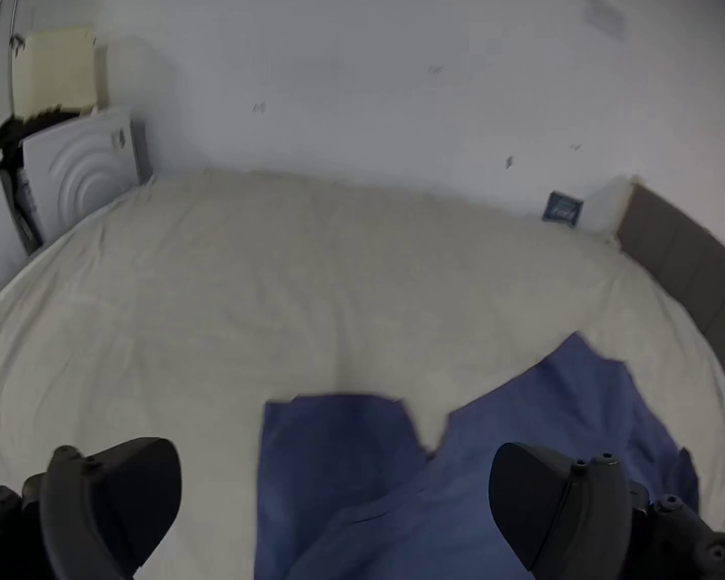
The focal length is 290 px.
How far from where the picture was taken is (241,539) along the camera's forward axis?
0.582ft

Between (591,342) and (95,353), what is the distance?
83.1cm

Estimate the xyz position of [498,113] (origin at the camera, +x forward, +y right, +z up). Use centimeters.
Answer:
(87.0, 51.0, 64.6)

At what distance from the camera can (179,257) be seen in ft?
1.599

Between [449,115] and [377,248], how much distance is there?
69.4 centimetres

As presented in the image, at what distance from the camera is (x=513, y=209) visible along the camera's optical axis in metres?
1.076

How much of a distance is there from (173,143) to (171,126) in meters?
0.082

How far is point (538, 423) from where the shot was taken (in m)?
0.306

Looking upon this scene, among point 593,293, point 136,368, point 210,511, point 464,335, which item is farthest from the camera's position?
point 593,293

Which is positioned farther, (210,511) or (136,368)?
(136,368)

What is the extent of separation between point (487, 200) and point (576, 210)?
0.434m

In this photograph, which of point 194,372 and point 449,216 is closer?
point 194,372

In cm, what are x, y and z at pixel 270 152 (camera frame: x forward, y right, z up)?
(104.7, -35.9, 55.7)

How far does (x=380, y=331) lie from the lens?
404 mm

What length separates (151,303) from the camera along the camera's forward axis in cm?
38.5

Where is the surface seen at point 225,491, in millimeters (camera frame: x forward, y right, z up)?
(210, -127, -192)

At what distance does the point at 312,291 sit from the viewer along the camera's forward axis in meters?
0.453

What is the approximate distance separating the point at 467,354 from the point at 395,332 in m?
0.110

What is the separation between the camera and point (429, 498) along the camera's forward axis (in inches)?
8.85

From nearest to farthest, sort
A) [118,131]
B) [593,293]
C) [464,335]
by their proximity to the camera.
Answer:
[464,335]
[593,293]
[118,131]

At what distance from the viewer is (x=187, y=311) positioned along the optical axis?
385 mm

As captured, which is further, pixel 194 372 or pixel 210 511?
pixel 194 372

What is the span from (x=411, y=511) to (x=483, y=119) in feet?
3.747
